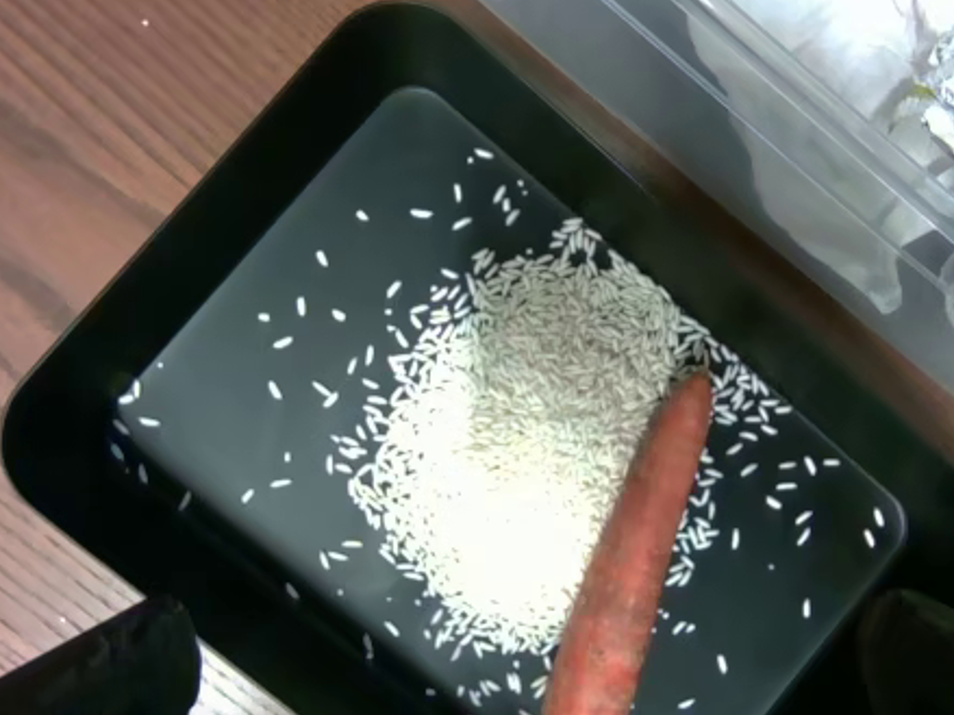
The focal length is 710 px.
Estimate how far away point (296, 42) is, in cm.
24.3
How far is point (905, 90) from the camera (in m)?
0.212
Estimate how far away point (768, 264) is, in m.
0.257
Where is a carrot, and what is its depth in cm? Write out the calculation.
Pixel: (603, 648)
Opposite edges: (595, 554), (666, 574)
Size in the image = sqrt((666 - 595)**2 + (574 - 554)**2) = 74 px
Actual size ~ 2.4 cm
Depth = focal length * actual size / size in the image = 710 * 2.4 / 74 = 23.0 cm
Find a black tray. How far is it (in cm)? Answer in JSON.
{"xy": [218, 553], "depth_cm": 23.9}
